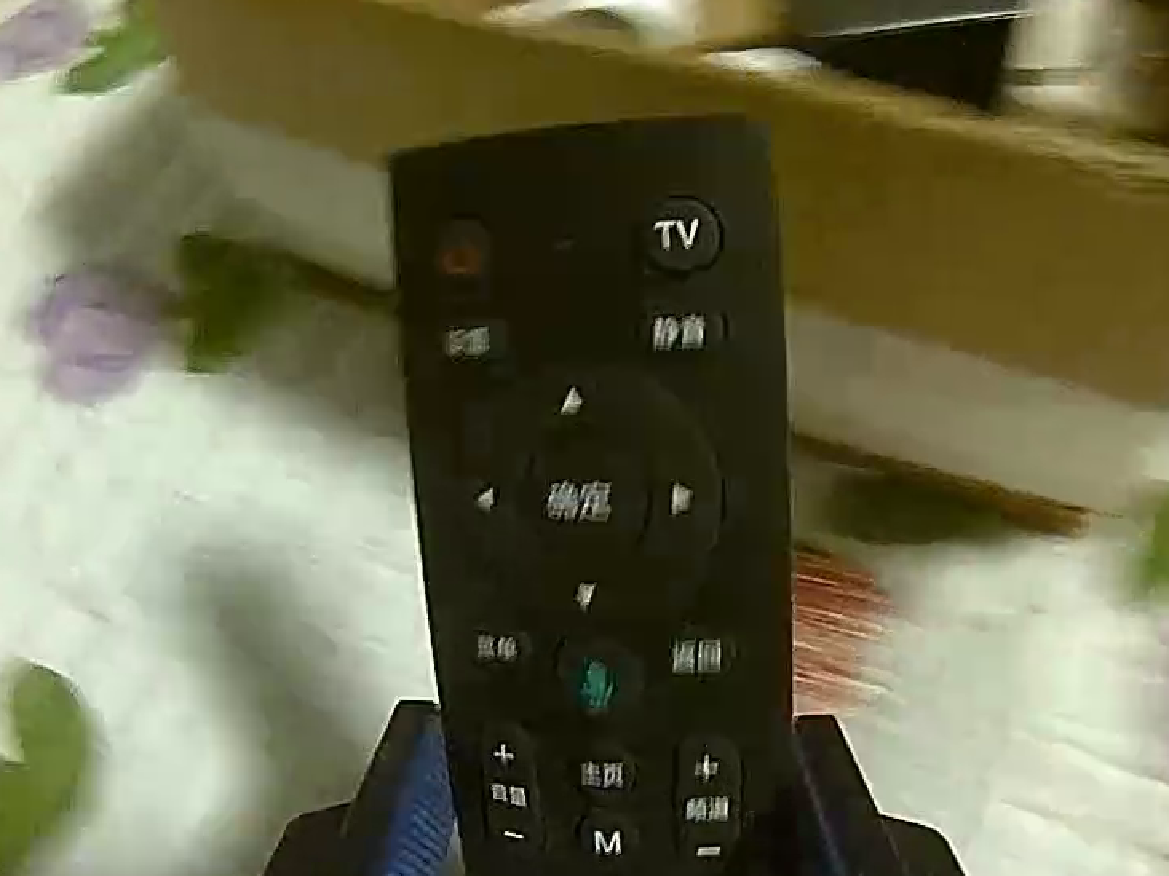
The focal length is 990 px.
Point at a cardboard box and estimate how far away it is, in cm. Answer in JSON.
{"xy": [1003, 295], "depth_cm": 14.3}
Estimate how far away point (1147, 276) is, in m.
0.13
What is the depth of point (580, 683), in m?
0.11
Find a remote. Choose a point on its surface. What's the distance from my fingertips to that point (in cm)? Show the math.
Where the fingertips would meet: pixel (624, 751), depth ≈ 12.9 cm
Remote: pixel (586, 281), depth ≈ 9.8 cm
Ahead = object depth - fingertip depth = 9.8 - 12.9 = -3.1 cm
Right of the fingertips ≈ -0.4 cm
Down from the fingertips ≈ -5.7 cm
Total distance = √(ahead² + right² + down²) = √((-3.1)² + (-0.4)² + (-5.7)²) = 6.5 cm
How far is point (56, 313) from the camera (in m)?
0.21
